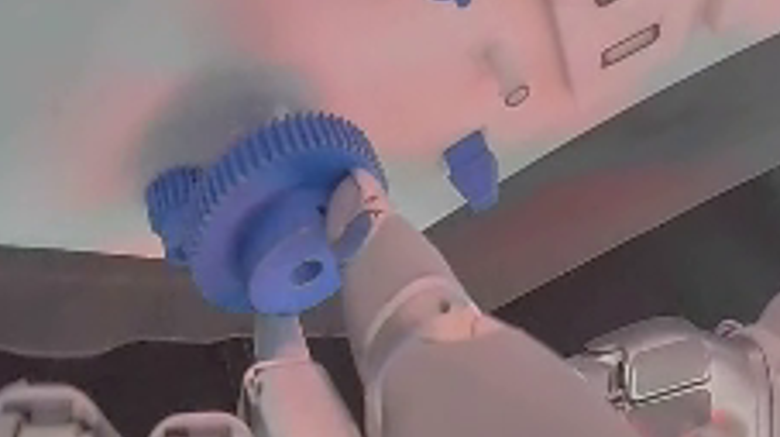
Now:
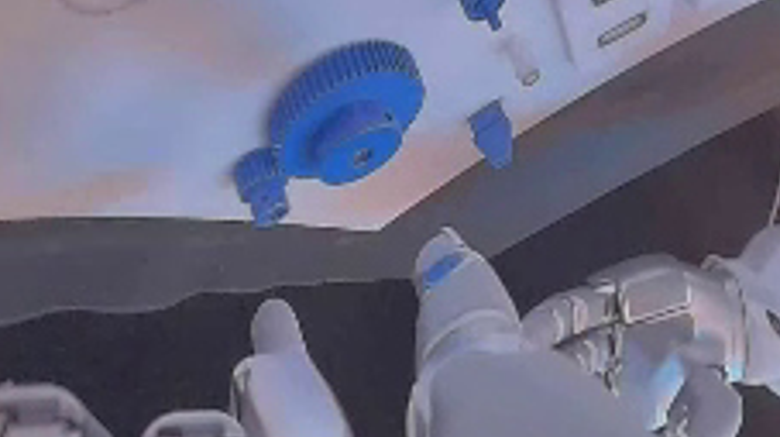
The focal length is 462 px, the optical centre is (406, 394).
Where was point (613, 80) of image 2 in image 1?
[616, 117]
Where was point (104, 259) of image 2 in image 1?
[13, 294]
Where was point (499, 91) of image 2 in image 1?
[481, 117]
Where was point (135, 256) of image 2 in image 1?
[51, 293]
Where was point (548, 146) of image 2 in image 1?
[540, 190]
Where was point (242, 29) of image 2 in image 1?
[121, 4]
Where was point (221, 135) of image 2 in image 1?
[123, 151]
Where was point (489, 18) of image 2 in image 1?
out of view
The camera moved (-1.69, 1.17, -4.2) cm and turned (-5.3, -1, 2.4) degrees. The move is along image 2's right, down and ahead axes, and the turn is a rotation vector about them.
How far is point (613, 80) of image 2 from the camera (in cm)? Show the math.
In image 1: (616, 117)
Lens distortion: too large to triangulate
Estimated depth ≈ 25.2 cm
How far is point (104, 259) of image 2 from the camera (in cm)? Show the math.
In image 1: (13, 294)
Lens distortion: too large to triangulate
Estimated depth ≈ 18.9 cm
